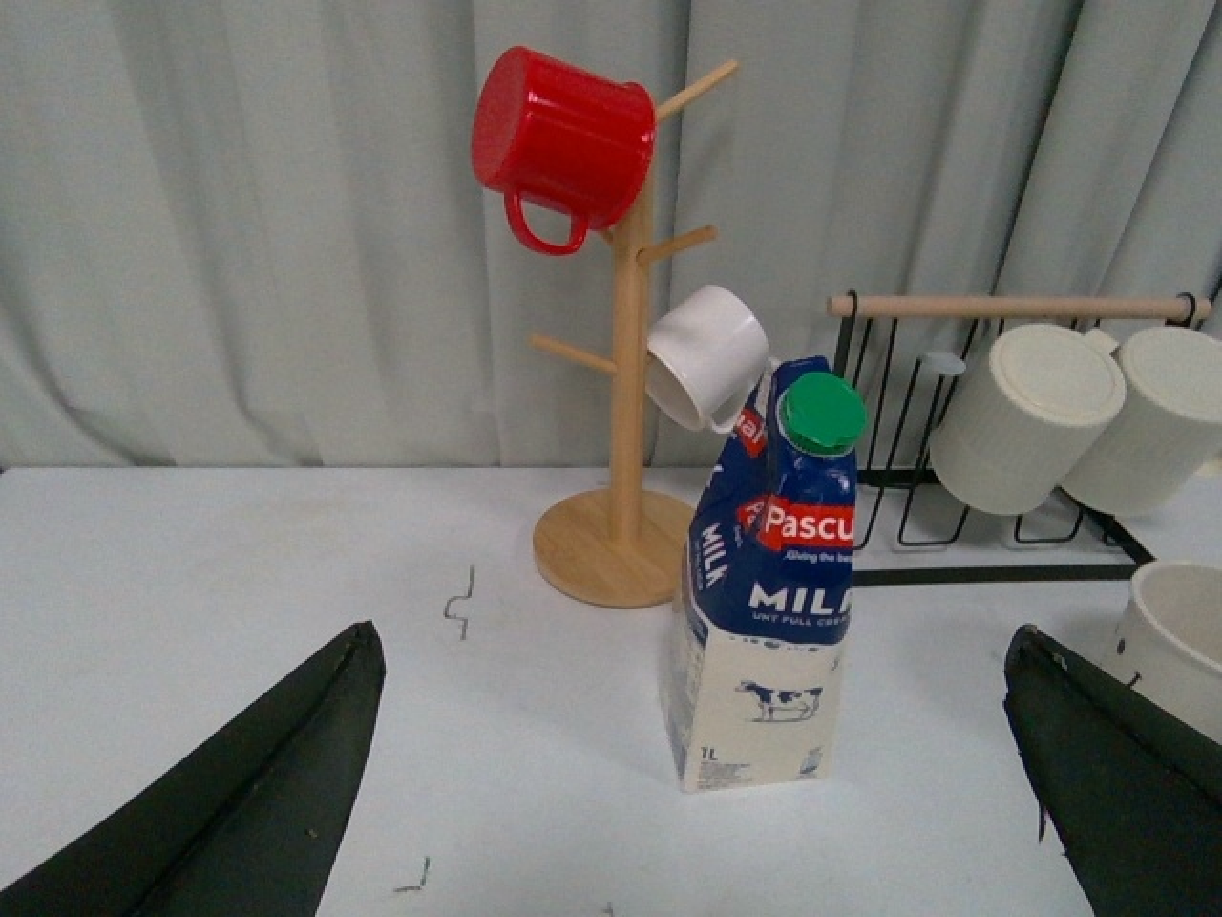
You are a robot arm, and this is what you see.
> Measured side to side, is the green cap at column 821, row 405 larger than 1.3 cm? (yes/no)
Yes.
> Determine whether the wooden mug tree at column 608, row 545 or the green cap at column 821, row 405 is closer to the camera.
The green cap.
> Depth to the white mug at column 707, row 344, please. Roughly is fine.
About 46 cm.
